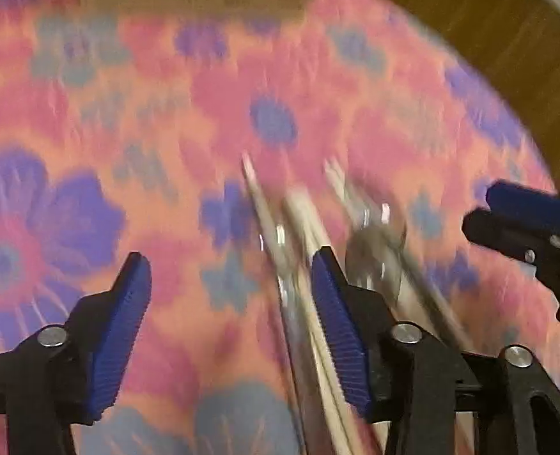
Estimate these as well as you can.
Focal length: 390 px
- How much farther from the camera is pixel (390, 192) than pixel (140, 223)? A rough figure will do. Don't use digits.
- seven centimetres
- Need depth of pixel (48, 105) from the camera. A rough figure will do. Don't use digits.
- eighteen centimetres
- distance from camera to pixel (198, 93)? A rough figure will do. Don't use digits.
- twenty-two centimetres
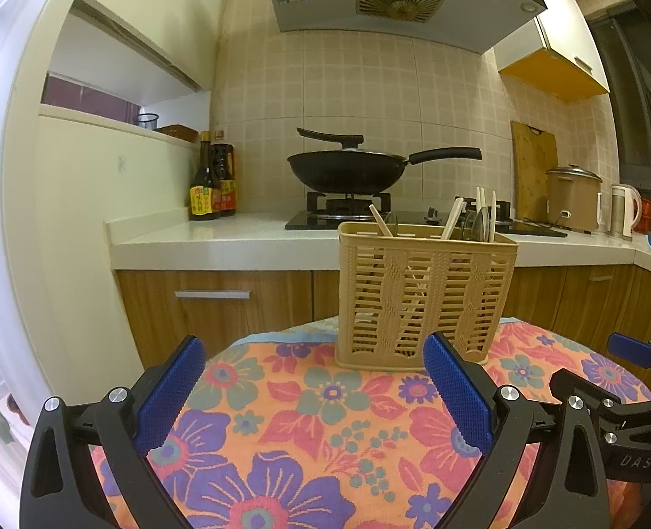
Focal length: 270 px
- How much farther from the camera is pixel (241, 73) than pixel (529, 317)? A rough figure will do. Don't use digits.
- thirty-five centimetres
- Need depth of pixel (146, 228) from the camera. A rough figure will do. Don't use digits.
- fifty-three centimetres
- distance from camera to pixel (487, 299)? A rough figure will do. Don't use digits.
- twenty-four centimetres
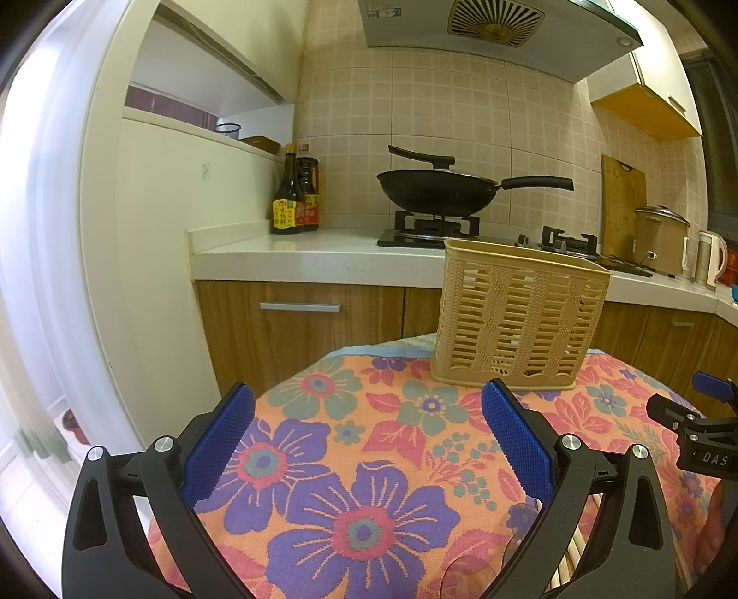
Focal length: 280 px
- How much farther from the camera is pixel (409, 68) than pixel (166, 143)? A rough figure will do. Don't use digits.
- forty-five centimetres
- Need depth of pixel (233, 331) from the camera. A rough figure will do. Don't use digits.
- fifty-one centimetres
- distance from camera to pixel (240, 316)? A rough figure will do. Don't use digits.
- forty-nine centimetres
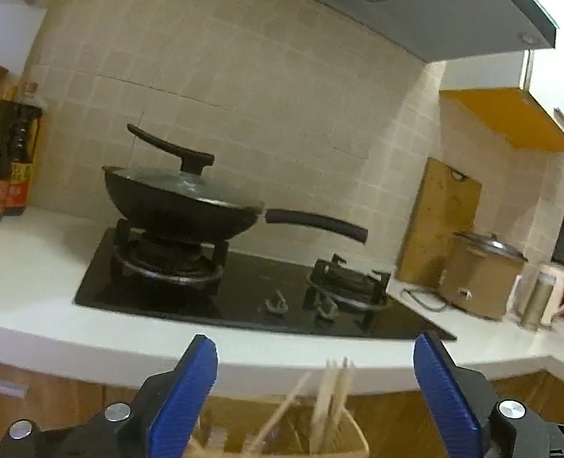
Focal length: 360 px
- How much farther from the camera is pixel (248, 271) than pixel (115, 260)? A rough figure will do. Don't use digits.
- eighteen centimetres
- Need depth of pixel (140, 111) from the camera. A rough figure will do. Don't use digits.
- eighty-three centimetres
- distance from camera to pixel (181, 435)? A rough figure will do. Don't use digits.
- nine centimetres
